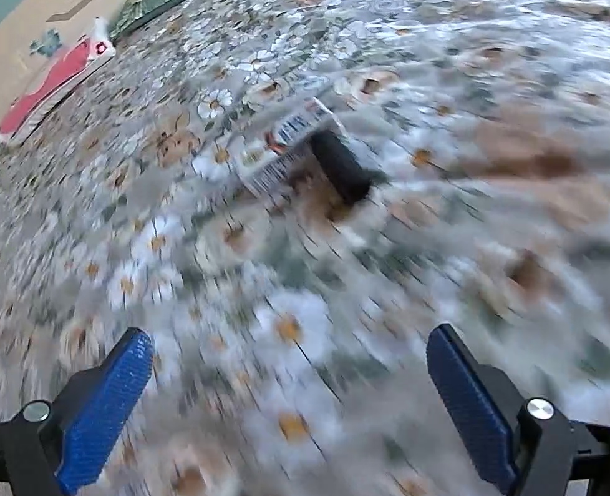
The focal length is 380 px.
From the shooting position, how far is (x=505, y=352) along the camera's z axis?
22.2 cm

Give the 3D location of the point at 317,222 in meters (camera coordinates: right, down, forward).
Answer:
(0.011, -0.023, 0.356)

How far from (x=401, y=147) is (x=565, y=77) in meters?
0.211

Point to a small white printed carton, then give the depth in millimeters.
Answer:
(284, 148), 384 millimeters

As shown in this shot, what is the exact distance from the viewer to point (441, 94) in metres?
0.384

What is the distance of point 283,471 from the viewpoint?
239 mm

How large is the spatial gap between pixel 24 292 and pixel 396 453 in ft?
2.106

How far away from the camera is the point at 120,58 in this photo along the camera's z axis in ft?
3.713

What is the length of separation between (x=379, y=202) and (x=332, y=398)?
0.177 metres

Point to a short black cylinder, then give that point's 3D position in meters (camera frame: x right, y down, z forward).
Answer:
(342, 167), at (0.035, -0.075, 0.347)

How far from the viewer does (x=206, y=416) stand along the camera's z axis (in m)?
0.286

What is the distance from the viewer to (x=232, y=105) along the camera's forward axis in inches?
21.50

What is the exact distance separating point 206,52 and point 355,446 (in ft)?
2.669

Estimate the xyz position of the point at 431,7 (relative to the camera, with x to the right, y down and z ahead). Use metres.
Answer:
(0.207, -0.378, 0.497)

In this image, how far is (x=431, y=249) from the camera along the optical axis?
292mm

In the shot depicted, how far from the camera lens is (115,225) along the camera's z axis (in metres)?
0.497

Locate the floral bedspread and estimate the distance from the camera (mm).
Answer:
[475,77], 375 mm

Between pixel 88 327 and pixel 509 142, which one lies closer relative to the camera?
pixel 509 142

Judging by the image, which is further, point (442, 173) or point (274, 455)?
point (442, 173)
